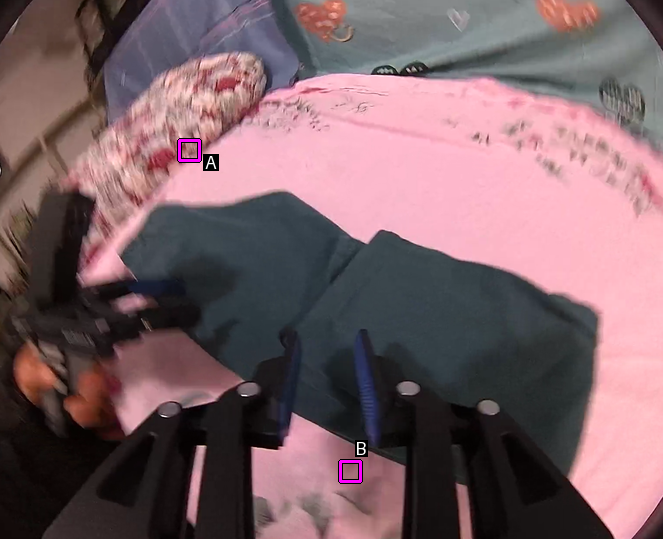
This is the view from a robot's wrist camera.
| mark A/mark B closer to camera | Mark B |
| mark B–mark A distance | 646mm |
